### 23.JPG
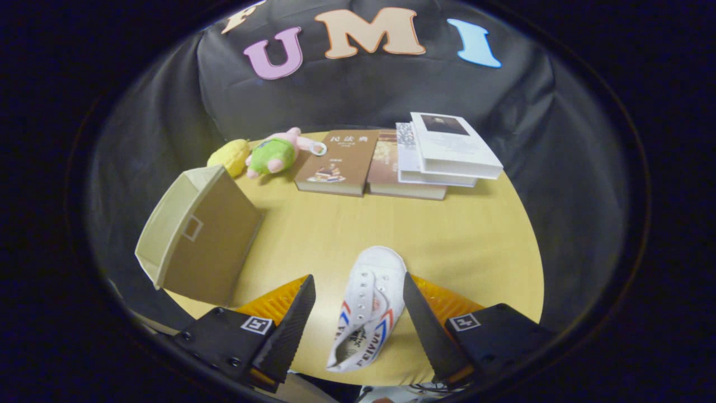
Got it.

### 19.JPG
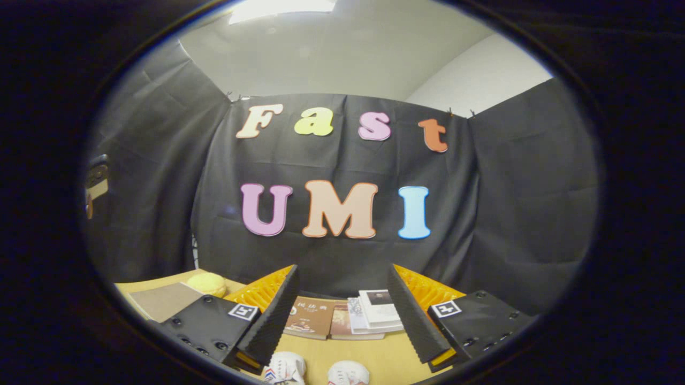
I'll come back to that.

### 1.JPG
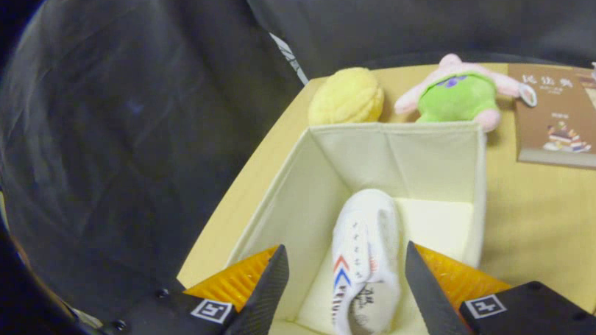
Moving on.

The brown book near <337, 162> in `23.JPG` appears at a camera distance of four hundred twenty-seven millimetres.
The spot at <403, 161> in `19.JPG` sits nine hundred three millimetres from the camera.
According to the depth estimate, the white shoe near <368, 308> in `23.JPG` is two hundred seven millimetres from the camera.
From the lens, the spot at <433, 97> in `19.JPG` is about one thousand three hundred twenty-eight millimetres away.
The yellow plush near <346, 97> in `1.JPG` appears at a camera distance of four hundred thirty-one millimetres.
